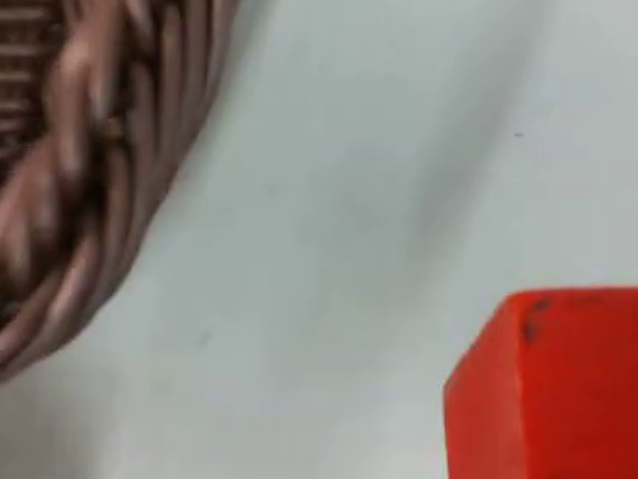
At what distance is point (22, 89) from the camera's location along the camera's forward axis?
0.641 ft

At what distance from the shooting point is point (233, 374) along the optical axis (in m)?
0.201

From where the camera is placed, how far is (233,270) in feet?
0.671

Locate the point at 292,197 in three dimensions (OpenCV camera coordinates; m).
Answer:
(-0.005, -0.008, 0.207)

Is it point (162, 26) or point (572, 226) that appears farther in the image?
point (572, 226)

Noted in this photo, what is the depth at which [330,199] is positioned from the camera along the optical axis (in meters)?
0.207

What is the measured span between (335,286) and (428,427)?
3.3 cm

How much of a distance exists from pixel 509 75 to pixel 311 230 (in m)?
0.051

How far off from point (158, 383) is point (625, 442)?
12.4 centimetres

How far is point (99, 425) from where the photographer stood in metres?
0.199

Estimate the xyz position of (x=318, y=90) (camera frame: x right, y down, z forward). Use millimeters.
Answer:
(0, -30, 211)

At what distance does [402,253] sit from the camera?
0.206m

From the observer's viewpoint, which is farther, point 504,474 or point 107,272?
point 107,272

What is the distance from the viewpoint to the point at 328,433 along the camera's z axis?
19.9 centimetres

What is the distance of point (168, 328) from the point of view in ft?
0.664

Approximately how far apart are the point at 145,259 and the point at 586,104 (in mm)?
94

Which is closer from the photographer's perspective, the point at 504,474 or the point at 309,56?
the point at 504,474

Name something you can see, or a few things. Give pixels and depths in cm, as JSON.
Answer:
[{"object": "basket", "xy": [95, 150], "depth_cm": 14.1}]
